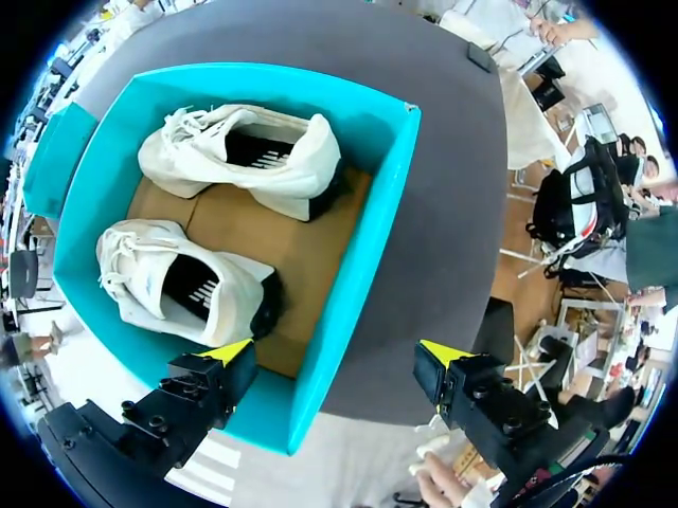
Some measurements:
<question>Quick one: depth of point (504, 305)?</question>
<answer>Roughly 624 millimetres from the viewpoint.</answer>
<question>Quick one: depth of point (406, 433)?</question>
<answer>Roughly 271 millimetres from the viewpoint.</answer>
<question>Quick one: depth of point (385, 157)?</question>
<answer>Roughly 219 millimetres from the viewpoint.</answer>
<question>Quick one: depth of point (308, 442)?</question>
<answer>Roughly 257 millimetres from the viewpoint.</answer>
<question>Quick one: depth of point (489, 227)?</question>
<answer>Roughly 297 millimetres from the viewpoint.</answer>
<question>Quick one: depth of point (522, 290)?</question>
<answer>Roughly 1121 millimetres from the viewpoint.</answer>
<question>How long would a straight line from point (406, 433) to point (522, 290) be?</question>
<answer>Straight line: 1426 millimetres.</answer>
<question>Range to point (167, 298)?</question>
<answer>Looks like 196 millimetres.</answer>
